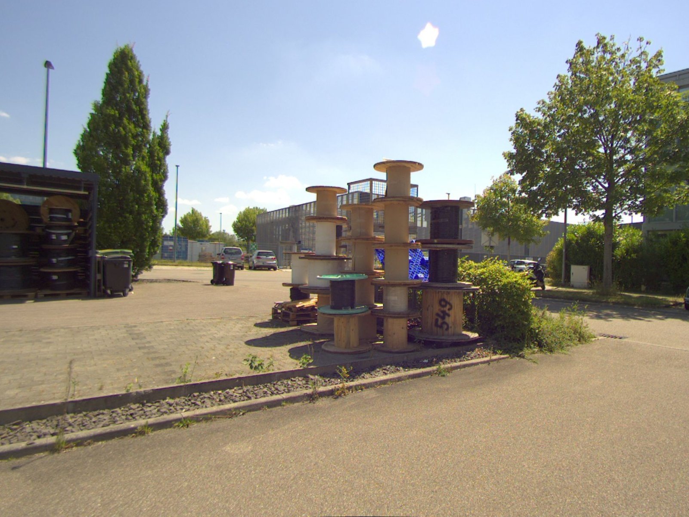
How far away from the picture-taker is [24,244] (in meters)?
12.8

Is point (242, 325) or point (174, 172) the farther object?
point (174, 172)

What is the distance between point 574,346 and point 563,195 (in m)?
13.0

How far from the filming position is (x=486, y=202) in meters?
27.1

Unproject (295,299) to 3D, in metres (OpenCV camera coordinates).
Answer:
(-1.00, 0.81, 8.77)

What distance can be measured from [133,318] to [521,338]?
7508mm

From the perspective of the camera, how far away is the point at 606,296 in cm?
1450

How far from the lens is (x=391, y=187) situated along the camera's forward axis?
6.58 metres

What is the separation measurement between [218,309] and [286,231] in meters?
58.5

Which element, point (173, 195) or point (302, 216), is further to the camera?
point (173, 195)

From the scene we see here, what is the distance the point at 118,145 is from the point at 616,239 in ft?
76.4

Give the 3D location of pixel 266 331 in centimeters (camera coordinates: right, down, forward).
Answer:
(-139, 125, 769)

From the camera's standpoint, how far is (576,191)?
51.3 feet

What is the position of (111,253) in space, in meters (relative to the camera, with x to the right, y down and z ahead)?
(-6.91, -0.14, 13.05)

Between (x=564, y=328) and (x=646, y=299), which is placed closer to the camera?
(x=564, y=328)

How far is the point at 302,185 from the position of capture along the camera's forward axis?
785cm

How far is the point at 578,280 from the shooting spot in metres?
20.7

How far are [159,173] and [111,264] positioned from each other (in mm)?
6575

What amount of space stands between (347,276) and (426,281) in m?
1.38

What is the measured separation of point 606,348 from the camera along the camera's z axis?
695cm

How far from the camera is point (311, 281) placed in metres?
7.86

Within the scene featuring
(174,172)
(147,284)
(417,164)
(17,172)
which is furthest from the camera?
(174,172)

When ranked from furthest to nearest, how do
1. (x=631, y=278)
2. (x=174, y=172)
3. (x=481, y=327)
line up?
1. (x=174, y=172)
2. (x=631, y=278)
3. (x=481, y=327)
